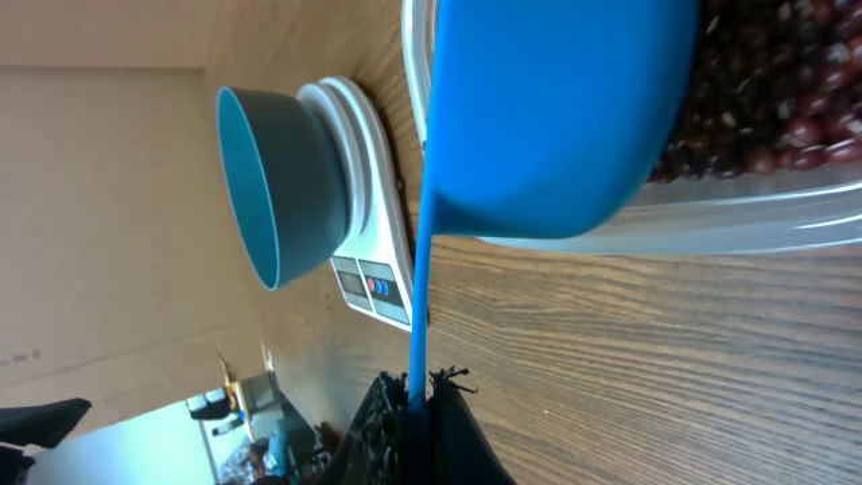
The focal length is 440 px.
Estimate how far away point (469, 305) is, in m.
0.31
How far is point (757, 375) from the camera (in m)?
0.16
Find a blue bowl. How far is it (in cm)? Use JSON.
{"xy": [279, 155], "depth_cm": 29.5}
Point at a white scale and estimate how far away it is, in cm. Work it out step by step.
Pixel: (372, 262)
Opposite edges: (334, 77), (384, 321)
Size in the image = √((384 - 334)² + (321 - 77)²) = 249 px
True size ≈ 21.6 cm
Distance from the camera = focal length × true size / size in the image = 440 × 21.6 / 249 = 38.2 cm
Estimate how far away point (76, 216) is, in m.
0.91
